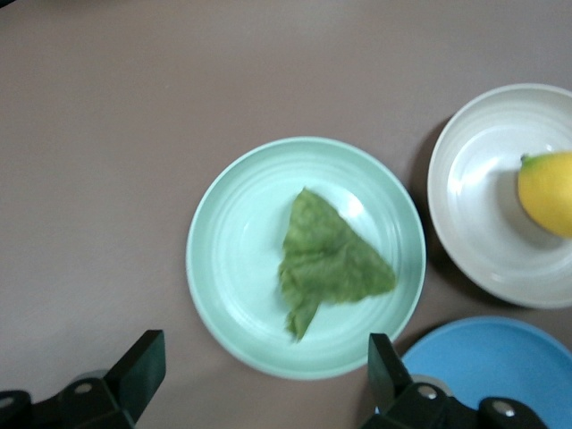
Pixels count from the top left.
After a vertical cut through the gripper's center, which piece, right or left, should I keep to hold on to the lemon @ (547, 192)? right
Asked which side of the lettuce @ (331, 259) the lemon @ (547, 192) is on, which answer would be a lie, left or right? left
